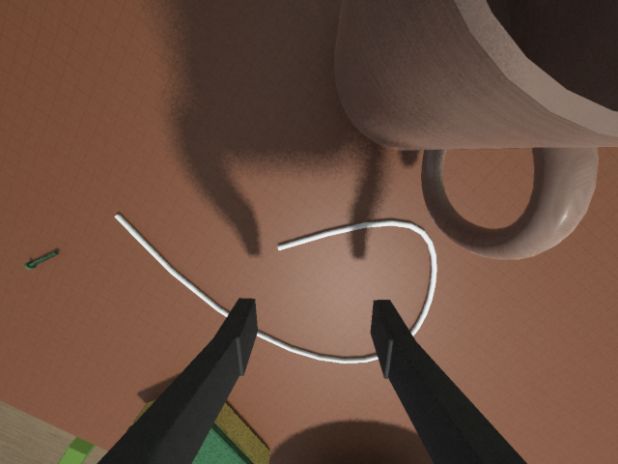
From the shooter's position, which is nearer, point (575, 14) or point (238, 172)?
point (575, 14)

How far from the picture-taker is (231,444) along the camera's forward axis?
19.9 cm

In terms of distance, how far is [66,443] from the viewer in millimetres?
1346

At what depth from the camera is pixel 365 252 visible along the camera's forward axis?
0.532 feet

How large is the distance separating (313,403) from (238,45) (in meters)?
0.270

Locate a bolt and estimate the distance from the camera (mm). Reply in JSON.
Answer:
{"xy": [34, 263], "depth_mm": 172}

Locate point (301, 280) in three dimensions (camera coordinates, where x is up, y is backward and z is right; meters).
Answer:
(-0.035, -0.171, -0.005)

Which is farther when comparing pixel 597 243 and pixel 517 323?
pixel 517 323

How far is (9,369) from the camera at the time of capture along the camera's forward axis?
215 millimetres

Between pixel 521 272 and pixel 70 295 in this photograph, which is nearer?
pixel 521 272

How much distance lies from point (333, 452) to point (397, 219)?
240mm

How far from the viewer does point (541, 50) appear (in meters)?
0.101

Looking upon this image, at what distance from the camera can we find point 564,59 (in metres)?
0.090

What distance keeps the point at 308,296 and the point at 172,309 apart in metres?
0.108

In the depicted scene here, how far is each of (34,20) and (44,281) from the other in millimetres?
171

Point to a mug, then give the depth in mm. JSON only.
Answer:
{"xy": [488, 99], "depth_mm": 39}

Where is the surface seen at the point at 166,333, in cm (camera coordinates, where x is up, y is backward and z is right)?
(-8.3, -19.3, -11.7)

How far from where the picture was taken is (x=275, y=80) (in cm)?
13.2

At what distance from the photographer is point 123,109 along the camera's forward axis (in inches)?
5.52
